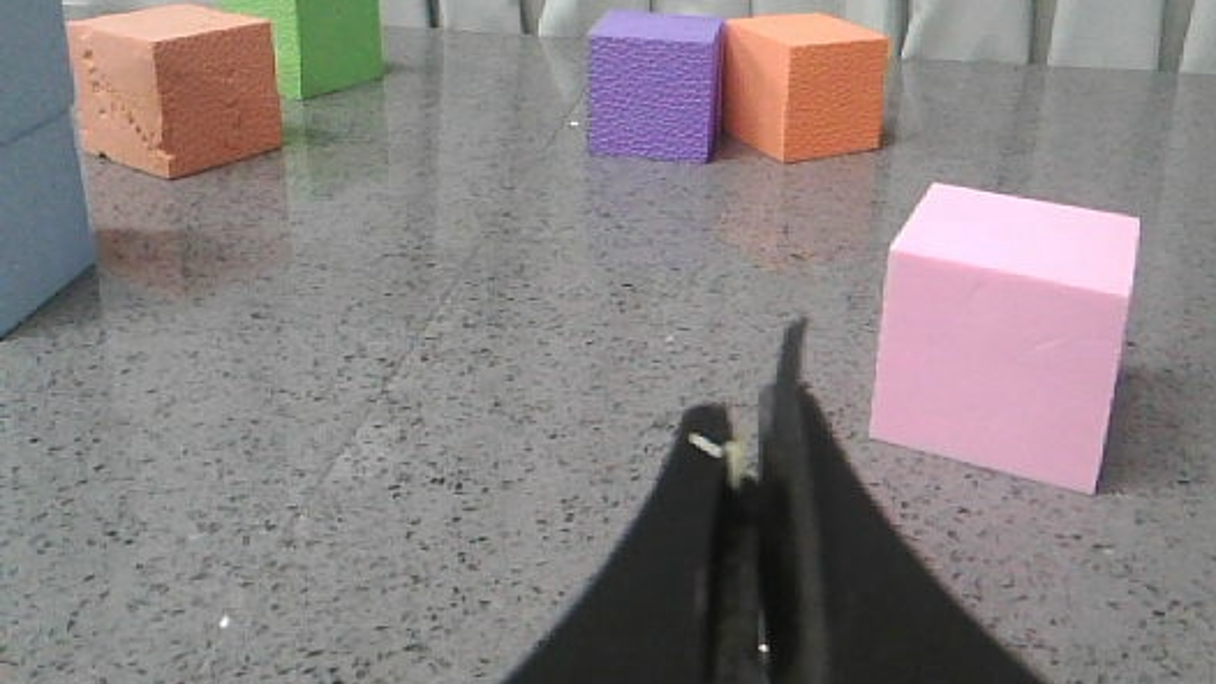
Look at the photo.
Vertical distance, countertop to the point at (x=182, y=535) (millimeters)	0
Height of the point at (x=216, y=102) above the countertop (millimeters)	29
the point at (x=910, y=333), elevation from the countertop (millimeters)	36
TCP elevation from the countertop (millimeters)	109
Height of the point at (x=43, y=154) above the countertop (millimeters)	48
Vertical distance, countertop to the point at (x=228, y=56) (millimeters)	48
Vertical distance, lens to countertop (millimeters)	179
